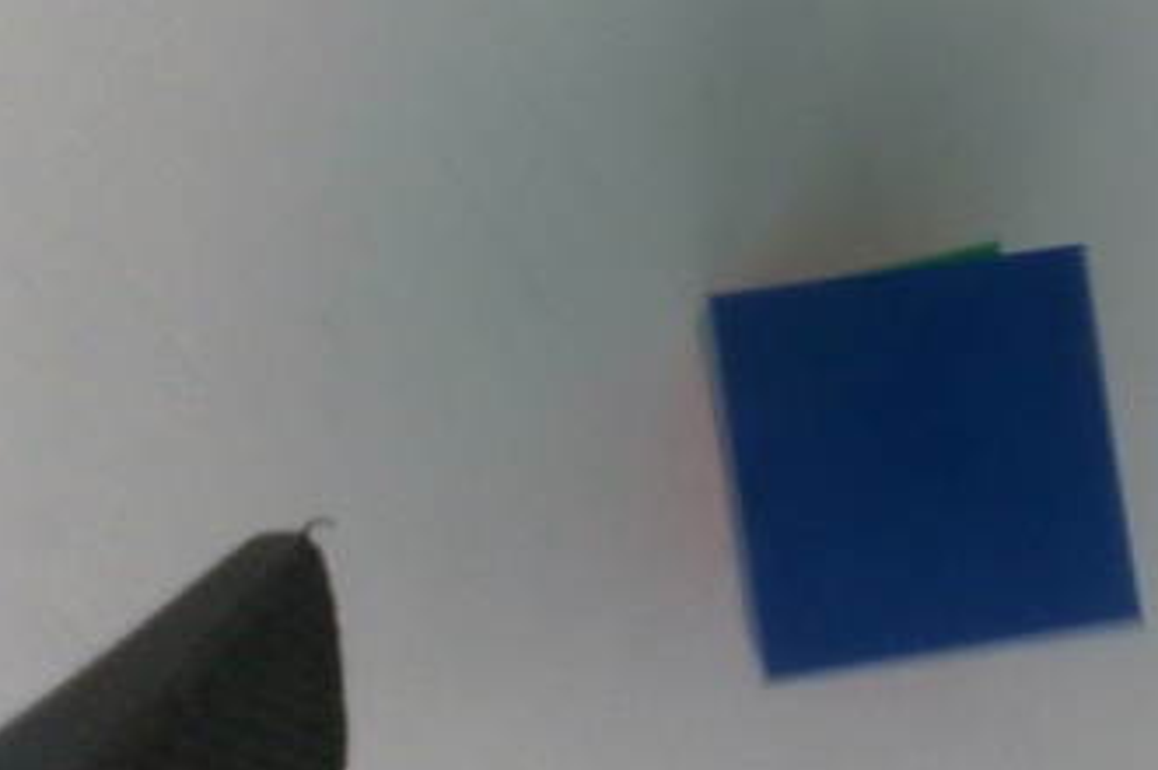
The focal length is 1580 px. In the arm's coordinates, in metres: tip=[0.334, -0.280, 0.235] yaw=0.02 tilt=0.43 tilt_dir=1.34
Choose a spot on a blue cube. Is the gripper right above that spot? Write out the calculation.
Blue cube: pixel (928, 509)
Where the gripper would land: (681, 436)
Offset right in the picture: about 0.028 m
Offset up in the picture: about -0.003 m
Picture right, in the arm's axes = (cos(yaw), sin(yaw)) = (cos(0.02), sin(0.02)) = (1.000, 0.020)
Picture up, in the arm's axes = (-sin(yaw), cos(yaw)) = (-0.020, 1.000)
Move = offset right * picture right + offset up * picture up = 0.028 * (1.000, 0.020) + (-0.003) * (-0.020, 1.000) = (0.028, -0.002) m
Target = tip + move = (0.334, -0.280) + (0.028, -0.002) = (0.362, -0.282) m
Length of the move = sqrt(0.028^2 + (-0.002)^2) = 0.028 m
Lined up (within 0.02 m)? 0.028 >= 0.02, so no
